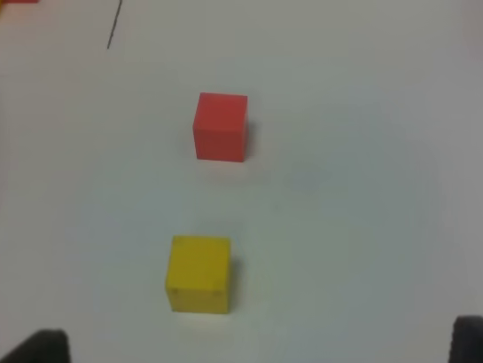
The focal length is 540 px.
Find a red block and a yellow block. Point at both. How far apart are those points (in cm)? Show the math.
Red block: pixel (222, 127), depth ≈ 43.7 cm
Yellow block: pixel (199, 274), depth ≈ 36.2 cm
Difference in the image plane ≈ 11.2 cm
Depth difference = 43.7 − 36.2 = 7.5 cm
Distance = √(difference in the image plane² + depth difference²) = √(11.2² + 7.5²) = 13.5 cm
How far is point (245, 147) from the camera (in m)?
0.48
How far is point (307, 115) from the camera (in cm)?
50.4
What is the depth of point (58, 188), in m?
0.46
